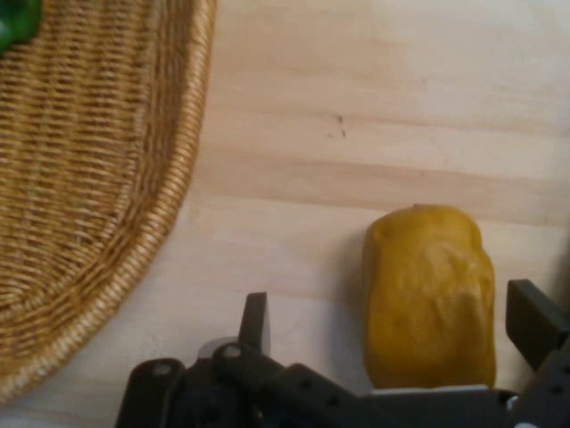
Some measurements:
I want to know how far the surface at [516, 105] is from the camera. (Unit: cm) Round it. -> 27
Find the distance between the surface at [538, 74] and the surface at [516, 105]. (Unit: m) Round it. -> 0.02
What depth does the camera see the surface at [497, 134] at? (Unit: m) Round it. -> 0.27
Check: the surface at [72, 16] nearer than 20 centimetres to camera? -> no
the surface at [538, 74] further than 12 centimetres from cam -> yes
